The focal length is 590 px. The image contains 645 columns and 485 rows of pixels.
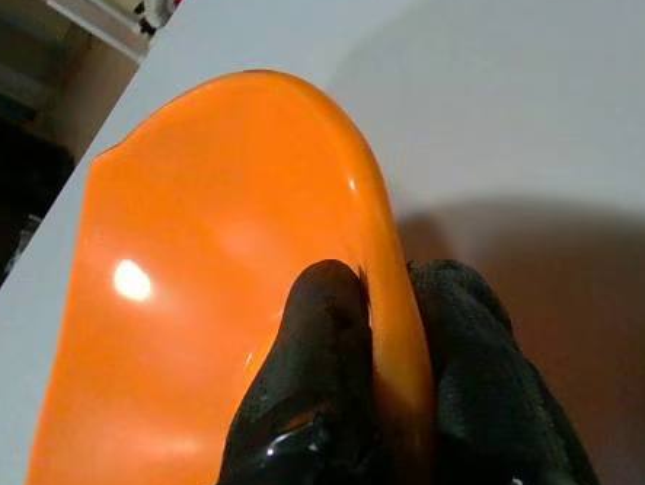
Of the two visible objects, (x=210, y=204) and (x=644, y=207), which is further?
(x=210, y=204)

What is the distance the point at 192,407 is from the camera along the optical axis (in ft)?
0.654

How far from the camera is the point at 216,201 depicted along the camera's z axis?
6.72 inches

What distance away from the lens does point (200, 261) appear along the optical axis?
0.608ft

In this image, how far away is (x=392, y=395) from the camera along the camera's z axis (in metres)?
0.066

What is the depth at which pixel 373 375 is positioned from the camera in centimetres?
6.8

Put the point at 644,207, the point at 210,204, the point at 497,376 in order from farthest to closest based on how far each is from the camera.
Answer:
the point at 210,204
the point at 644,207
the point at 497,376

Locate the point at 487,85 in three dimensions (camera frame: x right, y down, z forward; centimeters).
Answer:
(4.9, -4.7, 17.4)

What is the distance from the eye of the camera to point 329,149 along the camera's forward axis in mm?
92

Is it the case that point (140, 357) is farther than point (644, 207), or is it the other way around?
point (140, 357)

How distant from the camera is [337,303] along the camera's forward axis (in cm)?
7.5

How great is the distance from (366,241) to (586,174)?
8.1 centimetres

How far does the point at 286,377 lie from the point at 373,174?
0.106 ft

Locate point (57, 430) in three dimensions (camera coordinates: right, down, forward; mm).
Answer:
(-90, 64, 205)

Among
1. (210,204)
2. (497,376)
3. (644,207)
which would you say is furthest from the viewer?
(210,204)

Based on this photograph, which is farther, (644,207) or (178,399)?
(178,399)

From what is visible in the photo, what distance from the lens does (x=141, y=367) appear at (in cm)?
20.3

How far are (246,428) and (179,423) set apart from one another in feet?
0.483

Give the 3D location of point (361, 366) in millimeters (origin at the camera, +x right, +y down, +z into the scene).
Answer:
(5, 14, 68)

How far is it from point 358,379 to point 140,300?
0.485 ft

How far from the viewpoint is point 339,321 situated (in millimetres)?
72

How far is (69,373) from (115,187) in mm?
69

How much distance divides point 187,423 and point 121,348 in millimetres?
33
